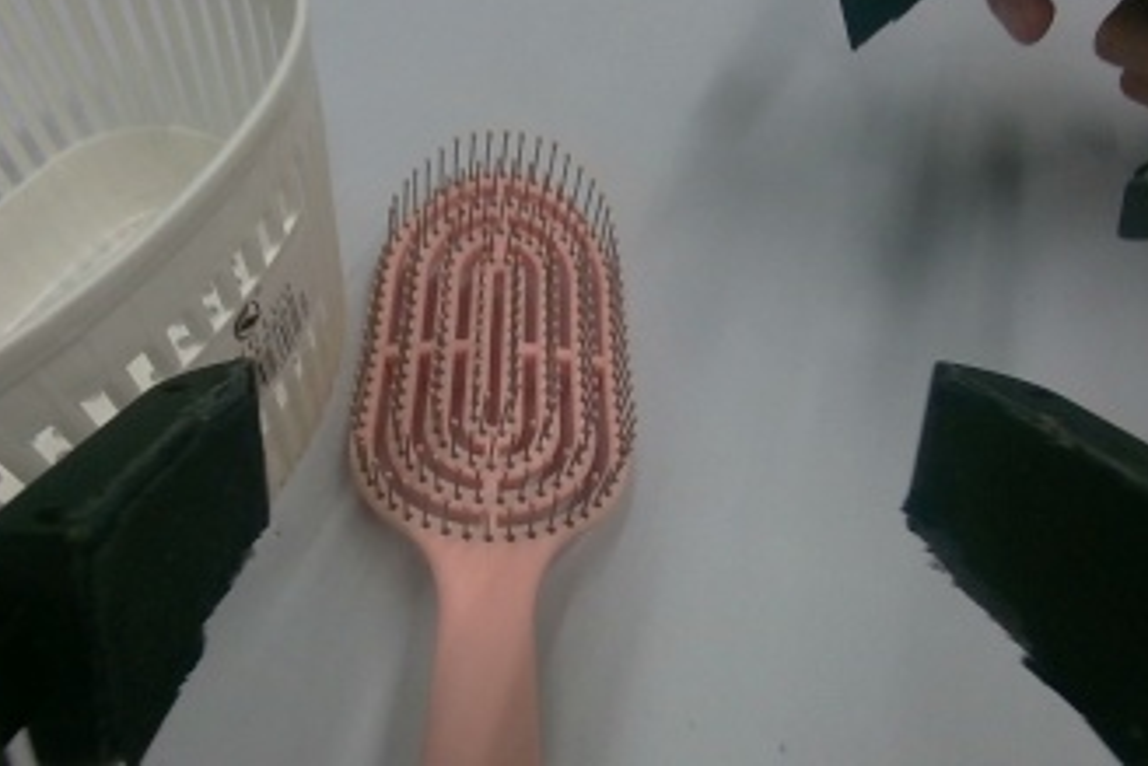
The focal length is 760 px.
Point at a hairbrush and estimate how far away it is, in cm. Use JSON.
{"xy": [491, 403], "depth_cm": 19.5}
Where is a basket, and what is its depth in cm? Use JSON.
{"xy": [61, 222], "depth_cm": 22.3}
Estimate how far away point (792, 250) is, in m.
0.255
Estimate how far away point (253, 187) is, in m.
0.127
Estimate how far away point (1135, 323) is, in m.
0.245
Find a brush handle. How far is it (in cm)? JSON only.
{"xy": [481, 732], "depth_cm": 14.5}
